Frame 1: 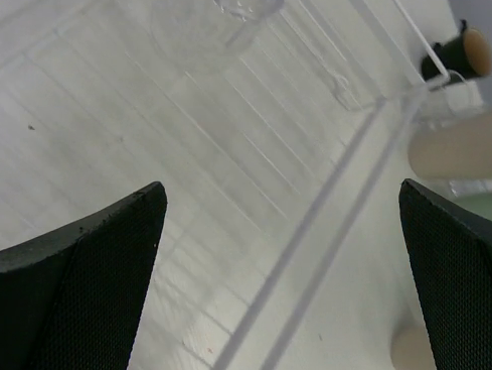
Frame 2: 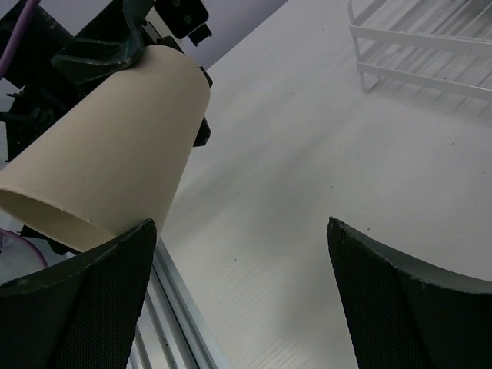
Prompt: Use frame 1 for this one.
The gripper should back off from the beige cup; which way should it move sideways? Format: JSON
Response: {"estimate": "left"}

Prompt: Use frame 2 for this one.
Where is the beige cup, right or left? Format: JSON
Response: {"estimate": "left"}

